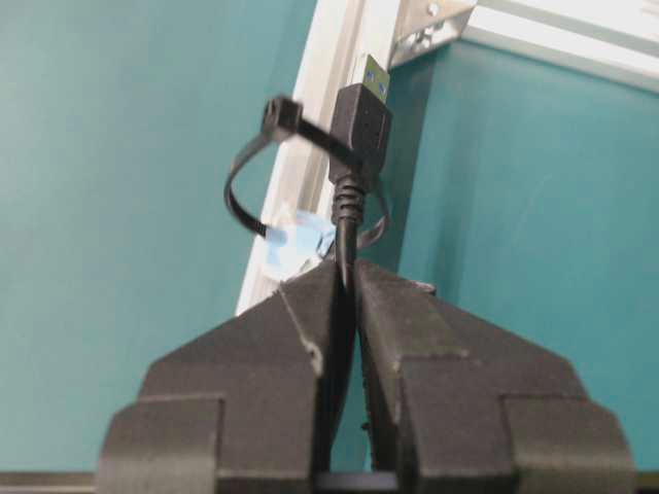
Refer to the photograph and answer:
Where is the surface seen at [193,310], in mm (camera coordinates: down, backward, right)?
(18, -219, -43)

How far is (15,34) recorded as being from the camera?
0.25 m

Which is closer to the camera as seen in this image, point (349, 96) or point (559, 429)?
point (559, 429)

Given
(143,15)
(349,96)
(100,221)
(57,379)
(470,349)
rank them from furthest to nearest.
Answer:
(143,15), (100,221), (57,379), (349,96), (470,349)

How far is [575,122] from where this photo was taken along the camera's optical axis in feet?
0.88

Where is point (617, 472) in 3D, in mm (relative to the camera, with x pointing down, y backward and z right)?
(23, -72, 32)

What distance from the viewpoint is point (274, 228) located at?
0.639ft

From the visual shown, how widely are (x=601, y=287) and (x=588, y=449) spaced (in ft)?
0.59

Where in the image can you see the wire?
(346, 236)

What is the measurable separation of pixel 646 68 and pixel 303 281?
20.2 cm

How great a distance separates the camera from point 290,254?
19.5cm

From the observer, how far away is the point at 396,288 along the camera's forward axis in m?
0.13

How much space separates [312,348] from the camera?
9.7 centimetres

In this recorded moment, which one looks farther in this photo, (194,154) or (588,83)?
(588,83)

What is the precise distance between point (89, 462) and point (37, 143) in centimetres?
11.0

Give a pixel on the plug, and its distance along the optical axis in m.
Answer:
(362, 108), 0.158 m

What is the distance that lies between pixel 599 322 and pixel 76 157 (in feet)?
0.63

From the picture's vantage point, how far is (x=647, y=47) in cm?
26.1

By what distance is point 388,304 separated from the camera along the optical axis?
0.383 ft
